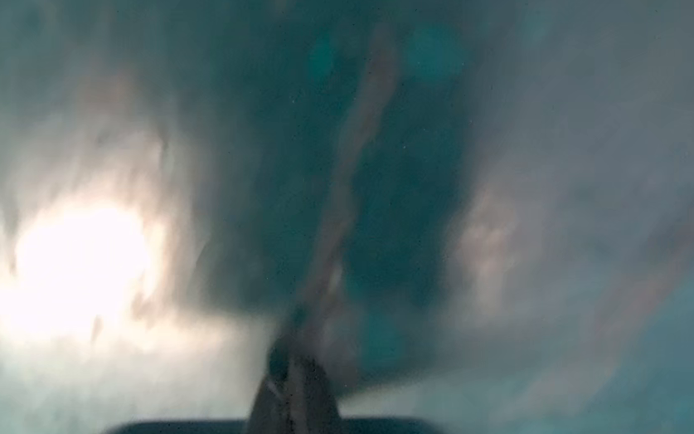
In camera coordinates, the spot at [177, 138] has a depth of 77 mm.
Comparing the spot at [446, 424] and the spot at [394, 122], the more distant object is the spot at [446, 424].
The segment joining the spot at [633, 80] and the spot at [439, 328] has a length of 45 mm.
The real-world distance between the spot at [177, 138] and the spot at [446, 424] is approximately 66 mm.
